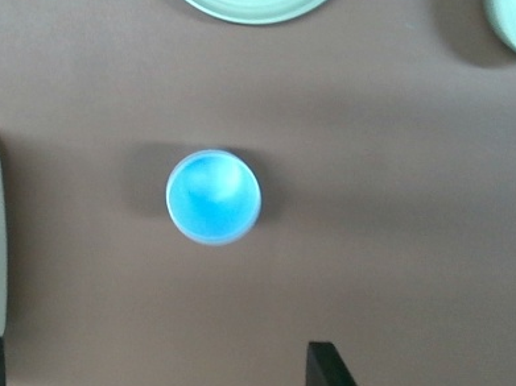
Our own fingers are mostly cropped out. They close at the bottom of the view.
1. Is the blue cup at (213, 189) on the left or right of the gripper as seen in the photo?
Right, that's it.
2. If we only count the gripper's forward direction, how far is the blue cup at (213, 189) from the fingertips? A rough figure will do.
34 cm ahead.
